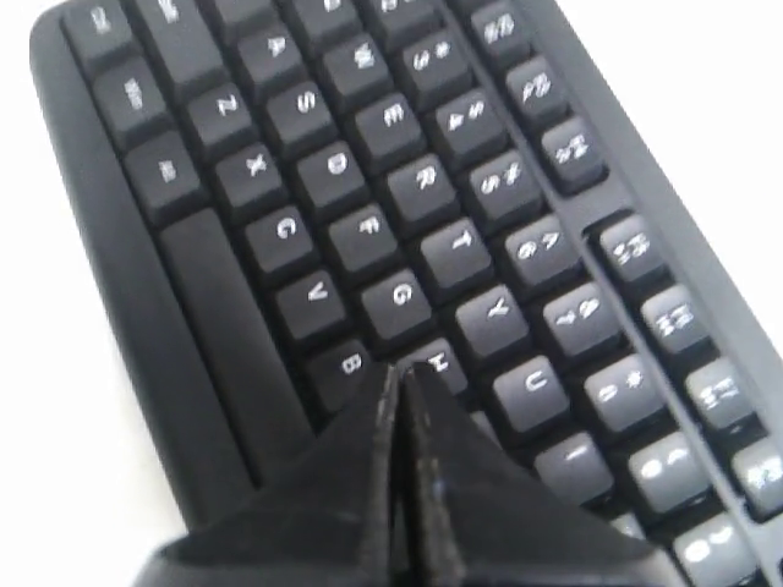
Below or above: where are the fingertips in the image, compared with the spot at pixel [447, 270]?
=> In the image, the fingertips are below the spot at pixel [447, 270].
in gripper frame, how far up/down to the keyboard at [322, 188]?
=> It's 3.9 cm up.
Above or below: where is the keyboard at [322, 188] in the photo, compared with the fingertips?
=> The keyboard at [322, 188] appears above the fingertips in the photo.
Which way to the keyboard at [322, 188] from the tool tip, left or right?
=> Hmm, left.
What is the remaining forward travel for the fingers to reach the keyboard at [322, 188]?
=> About 5.2 cm, forward only.
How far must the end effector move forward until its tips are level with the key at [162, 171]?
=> Still 5.8 cm.
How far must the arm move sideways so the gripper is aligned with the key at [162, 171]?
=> Looks like 6.1 cm left.
